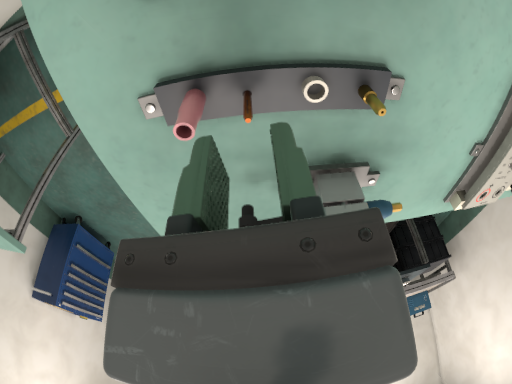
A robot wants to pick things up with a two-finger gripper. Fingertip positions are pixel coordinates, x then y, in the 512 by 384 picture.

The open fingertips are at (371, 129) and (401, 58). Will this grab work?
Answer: No

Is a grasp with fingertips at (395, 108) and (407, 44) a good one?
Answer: No

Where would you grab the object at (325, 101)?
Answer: [[290, 51], [290, 118]]

